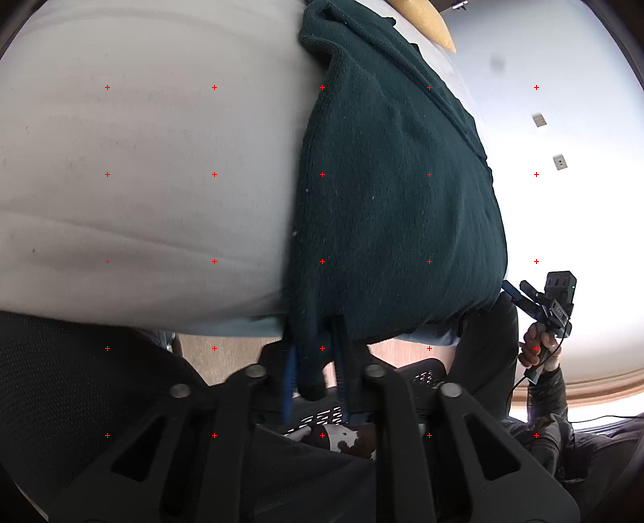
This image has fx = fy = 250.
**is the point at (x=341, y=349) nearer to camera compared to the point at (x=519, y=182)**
yes

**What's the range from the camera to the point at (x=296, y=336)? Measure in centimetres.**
9.9

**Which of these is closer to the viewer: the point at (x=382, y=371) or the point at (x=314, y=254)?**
point at (x=382, y=371)

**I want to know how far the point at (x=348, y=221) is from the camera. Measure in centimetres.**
10.9

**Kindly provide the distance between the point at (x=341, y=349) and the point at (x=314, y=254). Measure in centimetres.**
3.9

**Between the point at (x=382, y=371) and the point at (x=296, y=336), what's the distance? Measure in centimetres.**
3.9

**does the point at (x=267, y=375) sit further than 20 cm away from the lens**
no

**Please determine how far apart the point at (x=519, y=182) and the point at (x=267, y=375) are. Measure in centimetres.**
213.5

